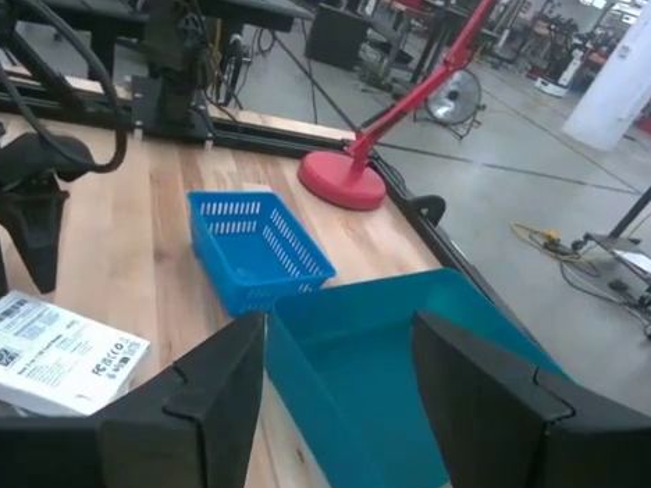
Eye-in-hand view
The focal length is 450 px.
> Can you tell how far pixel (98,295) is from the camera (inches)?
15.9
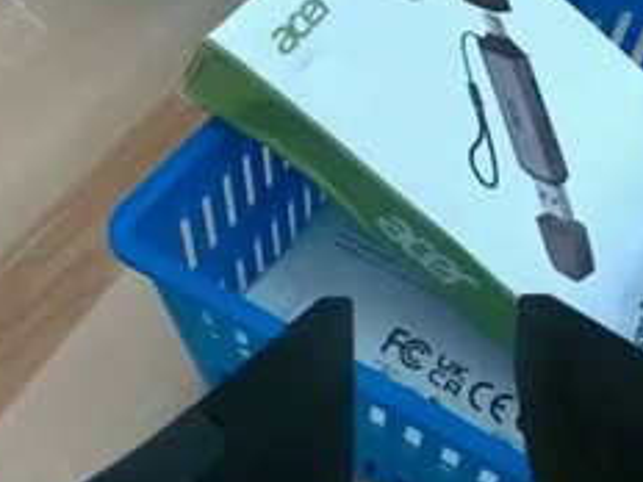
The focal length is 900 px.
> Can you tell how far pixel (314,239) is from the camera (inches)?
8.7
